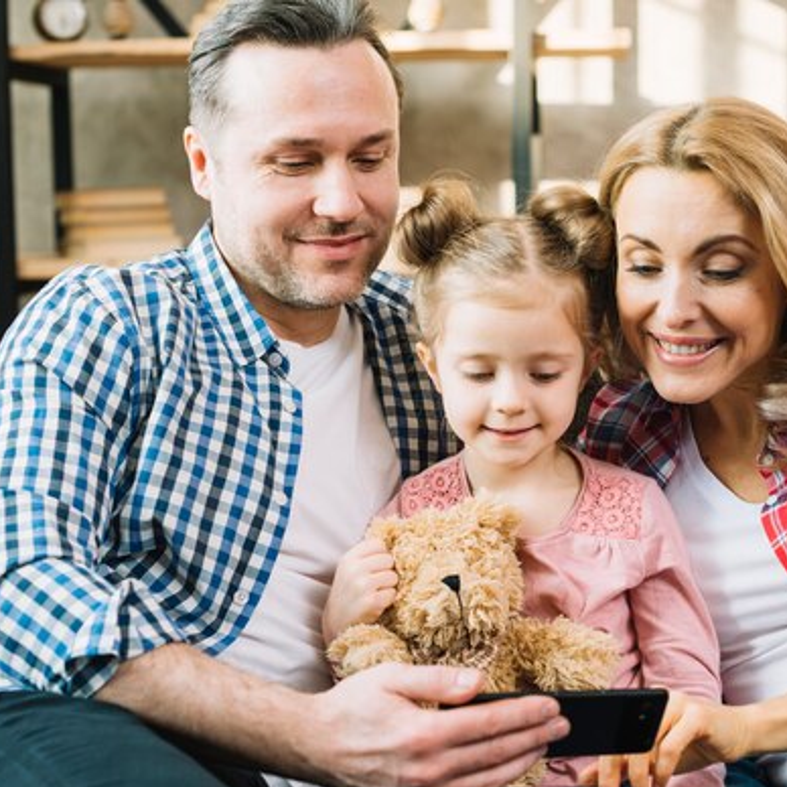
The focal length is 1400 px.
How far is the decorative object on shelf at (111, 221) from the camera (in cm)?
320.1
